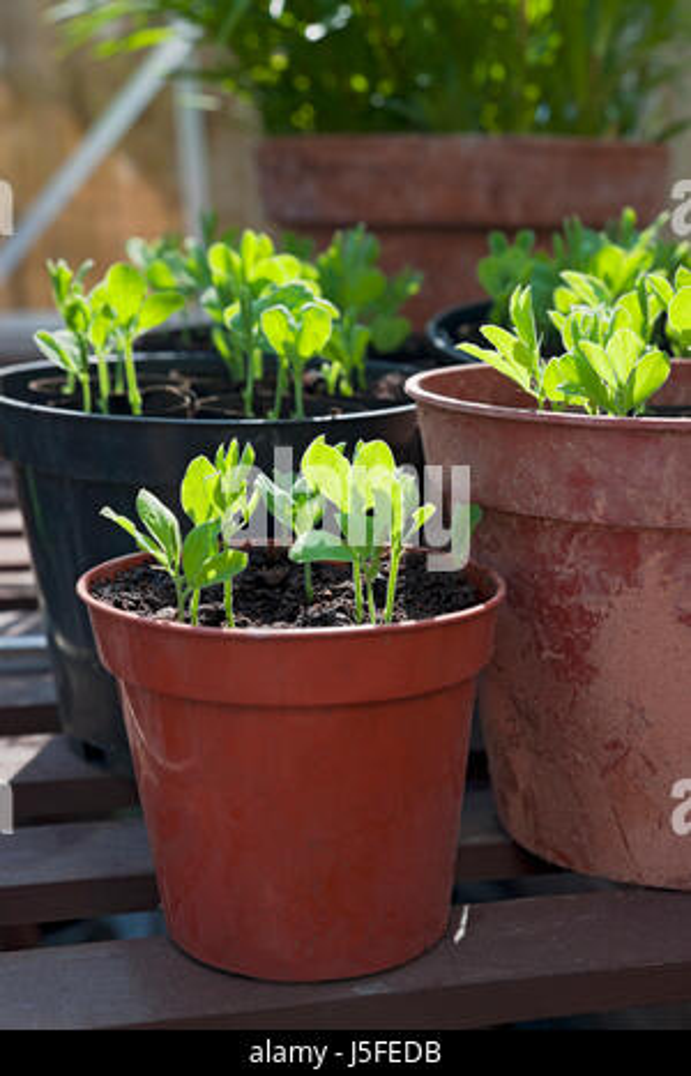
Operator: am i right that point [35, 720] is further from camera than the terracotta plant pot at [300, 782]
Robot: Yes.
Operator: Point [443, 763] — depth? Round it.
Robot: 58 centimetres.
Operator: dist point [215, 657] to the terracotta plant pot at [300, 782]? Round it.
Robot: 4 centimetres.
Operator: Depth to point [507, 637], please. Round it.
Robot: 63 centimetres.
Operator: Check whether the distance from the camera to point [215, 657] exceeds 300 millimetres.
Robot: Yes.
